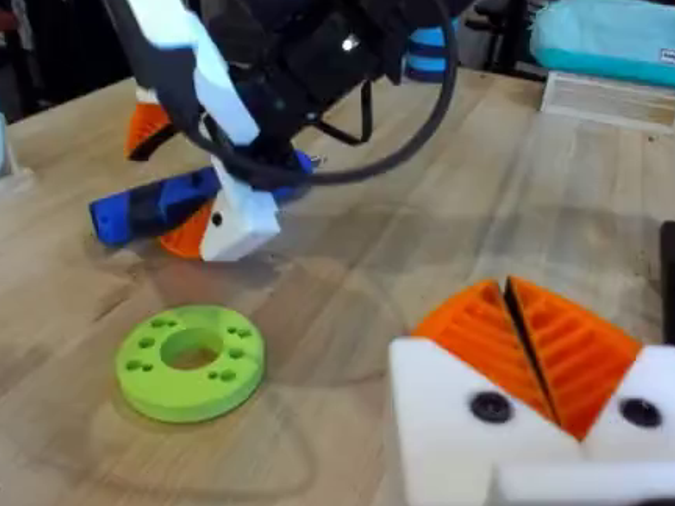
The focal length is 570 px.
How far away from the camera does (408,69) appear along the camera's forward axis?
34.82 inches

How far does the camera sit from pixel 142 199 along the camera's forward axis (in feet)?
1.591

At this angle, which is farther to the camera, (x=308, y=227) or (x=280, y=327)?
(x=308, y=227)

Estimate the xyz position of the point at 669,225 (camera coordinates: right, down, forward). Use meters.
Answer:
(0.328, -0.027, 0.544)

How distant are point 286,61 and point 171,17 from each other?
0.070 metres

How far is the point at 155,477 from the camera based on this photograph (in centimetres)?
31.5

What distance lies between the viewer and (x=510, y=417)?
11.0 centimetres

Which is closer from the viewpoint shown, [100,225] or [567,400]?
[567,400]

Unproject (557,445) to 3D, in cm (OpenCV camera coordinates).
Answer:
(4.1, 3.6, 10.3)

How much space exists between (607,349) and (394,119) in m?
0.655

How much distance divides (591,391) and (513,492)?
0.049m

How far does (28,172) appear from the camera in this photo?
559 mm

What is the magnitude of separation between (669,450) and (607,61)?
2.489 feet

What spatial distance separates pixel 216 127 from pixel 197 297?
5.27 inches

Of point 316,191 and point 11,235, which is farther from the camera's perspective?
point 316,191

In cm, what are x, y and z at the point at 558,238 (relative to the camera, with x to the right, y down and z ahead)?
(21.3, -1.4, 53.5)

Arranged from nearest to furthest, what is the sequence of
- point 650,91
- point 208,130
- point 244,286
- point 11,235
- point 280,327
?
point 208,130 → point 280,327 → point 244,286 → point 11,235 → point 650,91

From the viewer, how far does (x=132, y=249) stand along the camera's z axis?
48.8 centimetres

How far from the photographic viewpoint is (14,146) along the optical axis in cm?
63.2

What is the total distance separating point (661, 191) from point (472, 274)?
304 mm

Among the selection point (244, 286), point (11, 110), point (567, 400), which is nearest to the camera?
point (567, 400)

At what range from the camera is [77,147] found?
63.6 cm

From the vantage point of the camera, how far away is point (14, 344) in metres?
0.394
